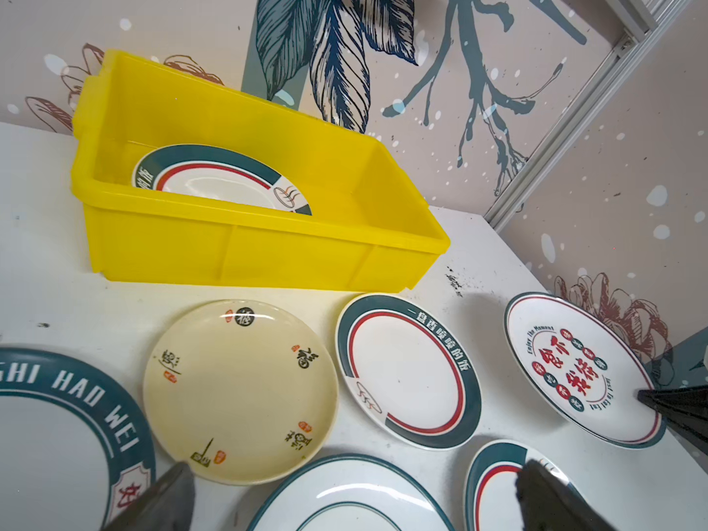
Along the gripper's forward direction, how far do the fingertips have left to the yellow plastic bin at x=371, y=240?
That'd be 26.8 centimeters.
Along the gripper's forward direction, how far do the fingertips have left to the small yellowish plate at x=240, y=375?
That'd be 16.1 centimeters.
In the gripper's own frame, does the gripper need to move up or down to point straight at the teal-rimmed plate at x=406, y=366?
In the tool frame, the vertical direction toward the teal-rimmed plate at x=406, y=366 is down.
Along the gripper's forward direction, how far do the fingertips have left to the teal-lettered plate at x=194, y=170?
That'd be 36.8 centimeters.
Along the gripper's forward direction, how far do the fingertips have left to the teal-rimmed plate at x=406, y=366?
That'd be 23.3 centimeters.
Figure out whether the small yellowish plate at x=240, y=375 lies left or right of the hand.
Left, I think.
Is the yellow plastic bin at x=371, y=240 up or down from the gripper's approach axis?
To aim directly at the yellow plastic bin at x=371, y=240, the end effector must shift, in its own frame, down.
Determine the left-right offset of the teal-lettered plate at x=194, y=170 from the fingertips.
19.2 centimeters to the left, approximately.
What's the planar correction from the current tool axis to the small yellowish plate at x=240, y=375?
Move 9.4 centimeters to the left and 10.1 centimeters down.
